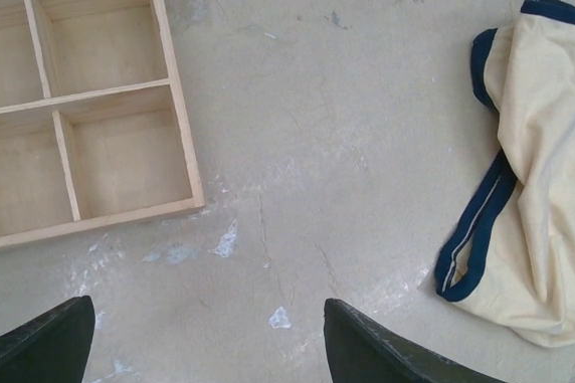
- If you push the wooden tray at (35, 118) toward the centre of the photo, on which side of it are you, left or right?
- Left.
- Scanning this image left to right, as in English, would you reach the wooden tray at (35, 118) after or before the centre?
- Before.
